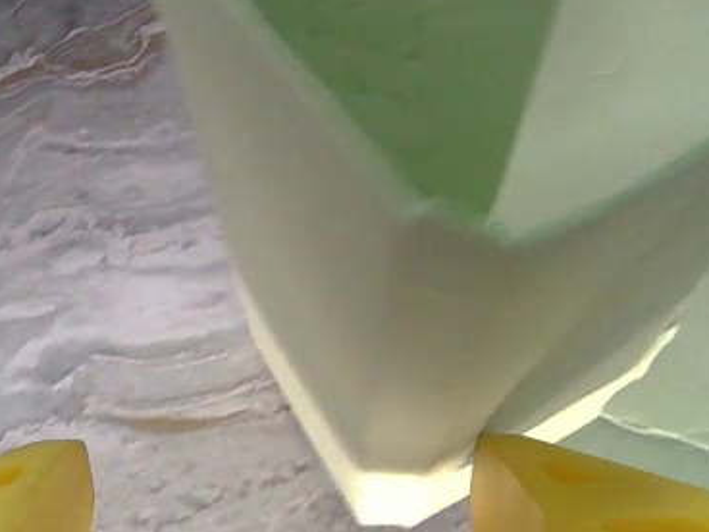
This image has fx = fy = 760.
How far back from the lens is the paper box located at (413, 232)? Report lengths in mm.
Depth: 54 millimetres.
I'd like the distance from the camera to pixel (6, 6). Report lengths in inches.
About 6.1 inches.
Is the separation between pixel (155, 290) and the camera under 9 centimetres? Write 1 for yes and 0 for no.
0
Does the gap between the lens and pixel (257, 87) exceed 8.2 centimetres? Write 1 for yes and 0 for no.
0
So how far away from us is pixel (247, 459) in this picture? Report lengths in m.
Looks like 0.134 metres.
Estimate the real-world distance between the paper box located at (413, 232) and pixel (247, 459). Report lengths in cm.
It comes to 9.1 centimetres.
